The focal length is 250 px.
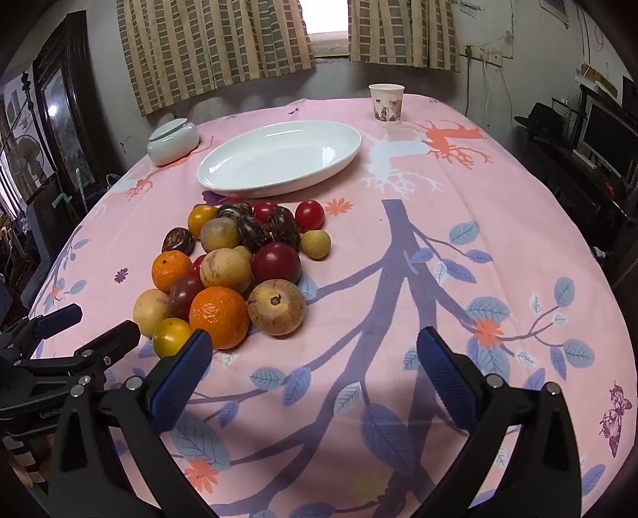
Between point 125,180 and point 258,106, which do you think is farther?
point 258,106

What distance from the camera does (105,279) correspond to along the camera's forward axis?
0.812 ft

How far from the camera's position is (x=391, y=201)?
0.265 meters

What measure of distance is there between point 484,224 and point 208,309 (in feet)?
0.905

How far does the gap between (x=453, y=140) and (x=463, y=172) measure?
115 millimetres

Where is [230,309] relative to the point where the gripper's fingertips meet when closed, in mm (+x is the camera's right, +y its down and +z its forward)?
(-60, -3, 29)

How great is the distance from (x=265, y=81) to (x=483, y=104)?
1.061 meters

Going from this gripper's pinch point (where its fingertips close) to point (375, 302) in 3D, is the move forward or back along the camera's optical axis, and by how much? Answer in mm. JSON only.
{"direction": "forward", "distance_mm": 58}

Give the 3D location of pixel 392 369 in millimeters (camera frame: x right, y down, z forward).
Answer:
(53, 74, 150)

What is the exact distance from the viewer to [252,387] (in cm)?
15.2

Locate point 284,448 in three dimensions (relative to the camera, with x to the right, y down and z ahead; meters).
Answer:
(-0.020, 0.119, 0.121)

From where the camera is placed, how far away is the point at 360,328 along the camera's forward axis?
175 millimetres

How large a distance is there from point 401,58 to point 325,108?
20.17 inches

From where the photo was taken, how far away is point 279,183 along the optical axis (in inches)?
10.11

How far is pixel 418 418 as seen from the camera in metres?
0.124

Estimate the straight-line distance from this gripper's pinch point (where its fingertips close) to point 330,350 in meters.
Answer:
0.048

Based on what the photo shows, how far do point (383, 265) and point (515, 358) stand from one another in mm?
141

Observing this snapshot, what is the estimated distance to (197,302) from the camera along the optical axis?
0.524 ft

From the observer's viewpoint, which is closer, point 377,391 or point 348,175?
point 377,391

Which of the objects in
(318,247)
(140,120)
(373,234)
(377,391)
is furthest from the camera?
(140,120)

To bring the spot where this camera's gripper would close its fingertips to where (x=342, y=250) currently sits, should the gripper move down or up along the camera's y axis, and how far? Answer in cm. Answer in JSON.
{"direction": "up", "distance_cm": 4.6}

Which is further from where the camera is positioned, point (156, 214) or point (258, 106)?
point (258, 106)

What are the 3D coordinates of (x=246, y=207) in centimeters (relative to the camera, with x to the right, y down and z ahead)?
(-7.3, -5.6, 24.8)

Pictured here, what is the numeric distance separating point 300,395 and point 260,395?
28 mm

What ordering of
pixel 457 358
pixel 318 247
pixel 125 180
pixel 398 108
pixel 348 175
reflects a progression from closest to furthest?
pixel 457 358 → pixel 318 247 → pixel 348 175 → pixel 398 108 → pixel 125 180

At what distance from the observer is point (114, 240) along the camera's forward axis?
0.996ft

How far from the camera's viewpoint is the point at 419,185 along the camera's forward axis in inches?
10.97
